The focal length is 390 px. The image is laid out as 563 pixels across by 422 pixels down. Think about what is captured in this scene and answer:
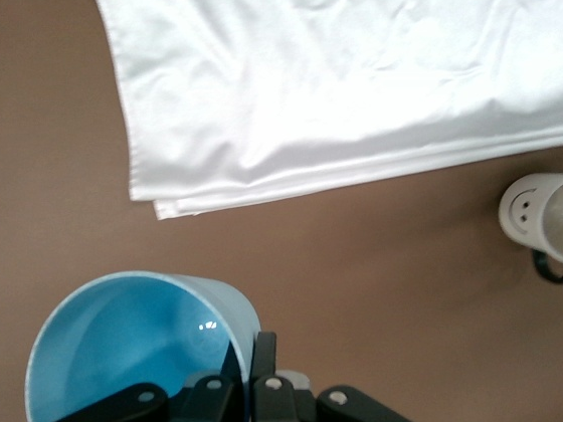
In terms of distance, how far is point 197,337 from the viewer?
20.1cm

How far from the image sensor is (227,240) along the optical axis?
490mm

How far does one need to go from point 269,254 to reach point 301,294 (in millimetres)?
65

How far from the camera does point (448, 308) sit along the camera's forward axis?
0.49 m

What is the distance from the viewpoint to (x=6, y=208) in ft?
1.61

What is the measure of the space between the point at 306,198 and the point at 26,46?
385mm

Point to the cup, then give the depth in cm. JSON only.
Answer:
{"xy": [134, 360], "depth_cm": 17.4}

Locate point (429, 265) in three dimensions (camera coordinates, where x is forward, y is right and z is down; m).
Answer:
(0.486, 0.185, 0.069)

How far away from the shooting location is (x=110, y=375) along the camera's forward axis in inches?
6.41

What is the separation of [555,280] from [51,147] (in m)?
0.62

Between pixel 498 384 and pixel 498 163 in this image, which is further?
pixel 498 384

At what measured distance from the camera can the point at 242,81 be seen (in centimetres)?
46.4

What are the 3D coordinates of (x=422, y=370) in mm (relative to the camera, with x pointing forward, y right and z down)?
(503, 184, 208)

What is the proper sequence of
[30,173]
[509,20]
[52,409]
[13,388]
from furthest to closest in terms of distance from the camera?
[13,388]
[30,173]
[509,20]
[52,409]

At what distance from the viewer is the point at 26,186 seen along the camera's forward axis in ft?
1.60

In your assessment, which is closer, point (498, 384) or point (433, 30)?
point (433, 30)

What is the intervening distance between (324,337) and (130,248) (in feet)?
0.90

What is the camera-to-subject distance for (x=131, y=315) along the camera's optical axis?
0.565ft
